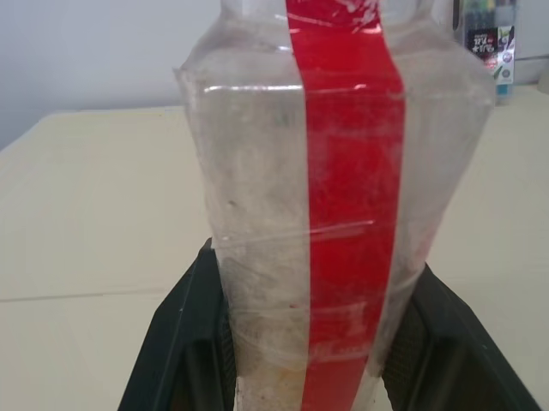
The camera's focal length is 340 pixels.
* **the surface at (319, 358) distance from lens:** 65 mm
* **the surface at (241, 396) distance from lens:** 72 mm
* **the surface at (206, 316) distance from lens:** 60 mm
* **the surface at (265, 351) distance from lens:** 66 mm
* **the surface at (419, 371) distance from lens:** 61 mm
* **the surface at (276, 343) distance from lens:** 64 mm
